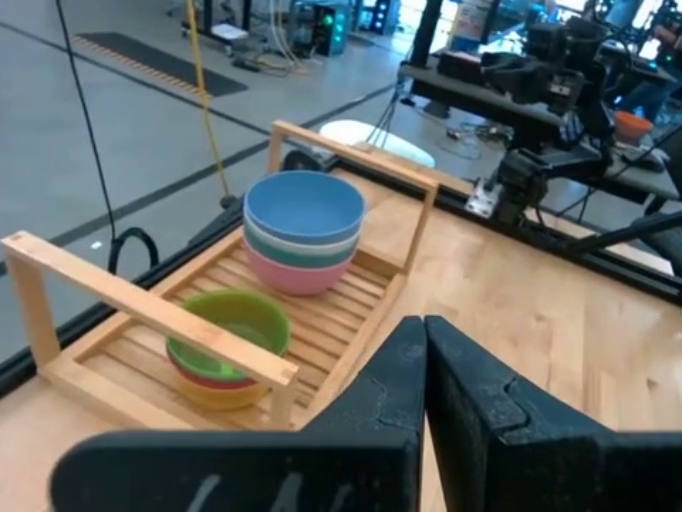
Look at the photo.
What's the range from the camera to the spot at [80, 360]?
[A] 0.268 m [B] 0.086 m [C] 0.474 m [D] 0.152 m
[C]
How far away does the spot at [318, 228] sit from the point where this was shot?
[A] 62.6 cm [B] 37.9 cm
[A]
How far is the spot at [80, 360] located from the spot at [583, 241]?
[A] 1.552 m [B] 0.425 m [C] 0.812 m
[C]
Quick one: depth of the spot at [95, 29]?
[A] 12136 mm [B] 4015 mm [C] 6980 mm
[B]
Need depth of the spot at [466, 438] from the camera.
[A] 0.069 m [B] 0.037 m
[A]
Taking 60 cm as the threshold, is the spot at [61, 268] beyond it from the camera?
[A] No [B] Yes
[A]
